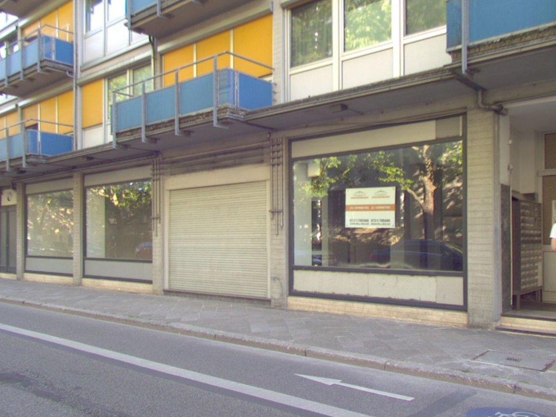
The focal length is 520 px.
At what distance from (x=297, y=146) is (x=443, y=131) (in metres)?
2.96

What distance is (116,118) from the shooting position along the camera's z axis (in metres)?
12.0

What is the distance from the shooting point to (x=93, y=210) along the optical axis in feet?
52.1

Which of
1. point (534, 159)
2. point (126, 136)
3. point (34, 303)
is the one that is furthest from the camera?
point (34, 303)

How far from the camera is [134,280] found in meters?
13.7

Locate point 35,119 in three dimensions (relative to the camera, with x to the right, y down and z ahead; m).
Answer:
(-8.33, -2.95, 17.71)

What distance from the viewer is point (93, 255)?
15775mm

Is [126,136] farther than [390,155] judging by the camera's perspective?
Yes

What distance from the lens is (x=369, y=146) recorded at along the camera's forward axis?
9.36 meters

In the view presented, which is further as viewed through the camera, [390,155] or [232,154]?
[232,154]

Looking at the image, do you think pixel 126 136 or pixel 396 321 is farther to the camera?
pixel 126 136

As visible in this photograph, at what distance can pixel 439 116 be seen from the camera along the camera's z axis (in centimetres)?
858

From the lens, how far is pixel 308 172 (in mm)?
10879

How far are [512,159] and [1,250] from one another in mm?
18022

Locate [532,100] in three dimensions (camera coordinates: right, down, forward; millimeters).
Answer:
(3732, -1542, 7832)

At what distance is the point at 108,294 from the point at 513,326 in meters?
10.1

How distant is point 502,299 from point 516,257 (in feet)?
2.62

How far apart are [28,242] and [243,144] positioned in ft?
36.1

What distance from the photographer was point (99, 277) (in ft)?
48.7

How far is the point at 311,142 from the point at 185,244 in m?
4.23

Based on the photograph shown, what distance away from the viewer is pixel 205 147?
12010 mm

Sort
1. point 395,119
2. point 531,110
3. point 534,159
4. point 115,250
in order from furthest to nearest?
point 115,250
point 534,159
point 395,119
point 531,110

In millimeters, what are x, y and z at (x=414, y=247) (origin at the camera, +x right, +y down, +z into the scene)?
(3848, 1076, 14789)
